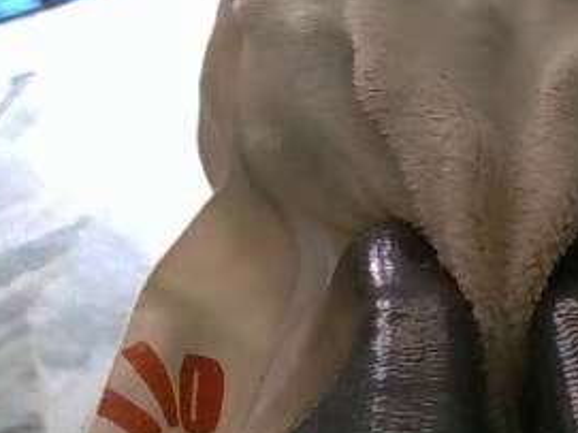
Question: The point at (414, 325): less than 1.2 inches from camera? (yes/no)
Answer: no

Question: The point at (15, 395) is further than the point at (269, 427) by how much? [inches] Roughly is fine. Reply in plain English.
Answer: How much farther the point at (15, 395) is than the point at (269, 427) from the camera: 42 inches.

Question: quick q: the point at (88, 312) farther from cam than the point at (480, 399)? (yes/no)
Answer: yes

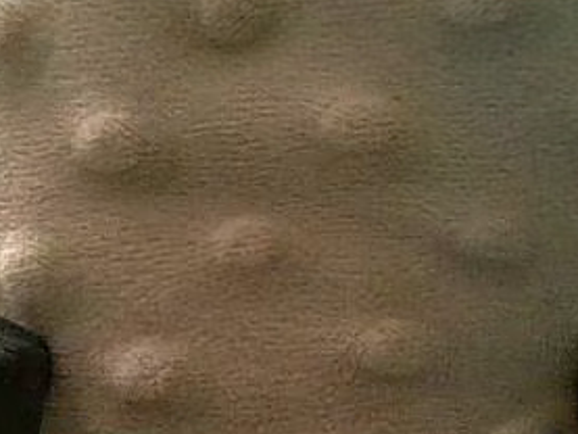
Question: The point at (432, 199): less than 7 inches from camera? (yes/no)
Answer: yes

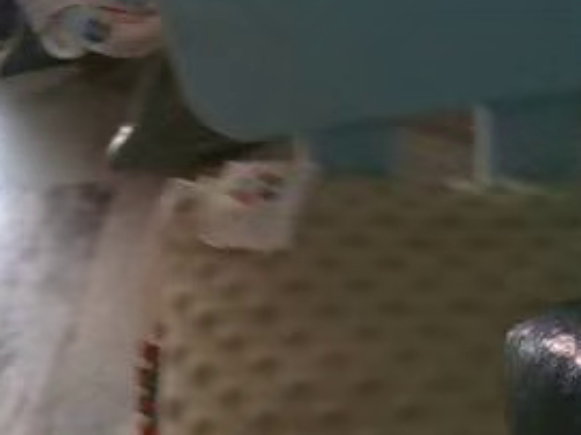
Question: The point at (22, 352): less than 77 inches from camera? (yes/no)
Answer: yes

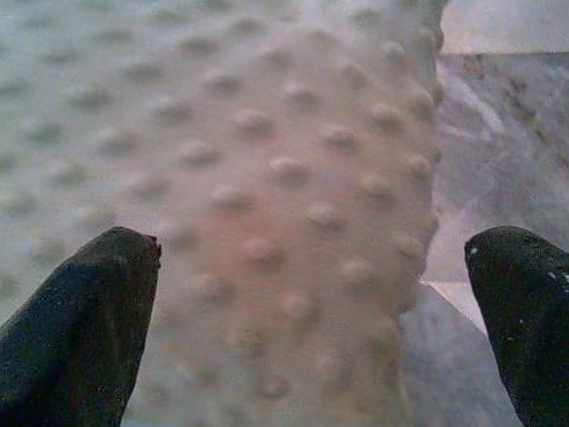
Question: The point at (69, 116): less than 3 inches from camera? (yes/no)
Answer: no

